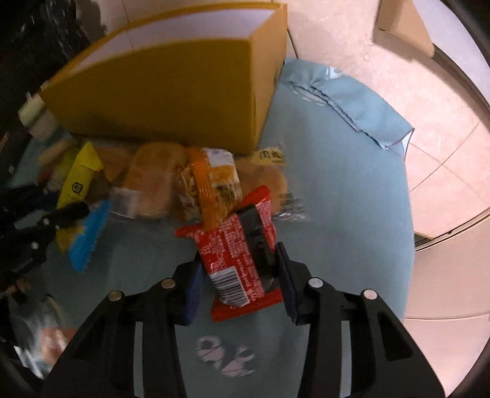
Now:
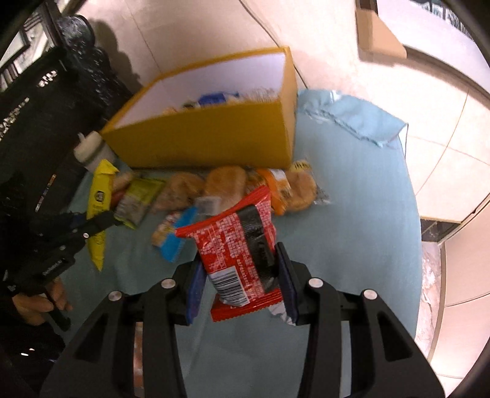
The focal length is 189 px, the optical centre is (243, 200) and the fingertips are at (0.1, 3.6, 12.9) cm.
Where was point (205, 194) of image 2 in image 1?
[123, 185]
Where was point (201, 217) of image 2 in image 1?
[114, 217]
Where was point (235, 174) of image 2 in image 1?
[168, 156]
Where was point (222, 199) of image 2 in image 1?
[143, 194]
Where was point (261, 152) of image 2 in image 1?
[218, 126]
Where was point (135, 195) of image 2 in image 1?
[63, 169]
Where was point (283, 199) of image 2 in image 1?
[221, 202]
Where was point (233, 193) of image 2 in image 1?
[158, 187]
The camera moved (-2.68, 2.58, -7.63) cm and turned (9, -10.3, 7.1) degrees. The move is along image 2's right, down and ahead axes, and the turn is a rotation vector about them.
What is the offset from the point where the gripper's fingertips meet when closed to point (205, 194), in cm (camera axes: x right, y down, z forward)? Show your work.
Same point in image 1: (123, 185)
Lens distortion: too large to triangulate
Depth by eye: about 21.8 cm
Right of the camera = (x - centre x) * depth / focal length = (205 - 243) * 21.8 / 189 = -4.4 cm
Down from the camera = (y - centre y) * depth / focal length = (194 - 200) * 21.8 / 189 = -0.7 cm
From the fingertips = (right, down, depth) - fingertips = (-4.4, -0.7, 21.8) - (0.1, 3.6, 12.9) = (-4.5, -4.3, 8.9) cm
Between the fingers? no
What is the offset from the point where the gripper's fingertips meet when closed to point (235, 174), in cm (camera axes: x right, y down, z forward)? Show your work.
Same point in image 1: (168, 156)
Lens distortion: too large to triangulate
Depth by eye: about 23.3 cm
Right of the camera = (x - centre x) * depth / focal length = (235 - 243) * 23.3 / 189 = -1.0 cm
Down from the camera = (y - centre y) * depth / focal length = (174 - 200) * 23.3 / 189 = -3.2 cm
From the fingertips = (right, down, depth) - fingertips = (-1.0, -3.2, 23.3) - (0.1, 3.6, 12.9) = (-1.1, -6.8, 10.4) cm
Between the fingers? no
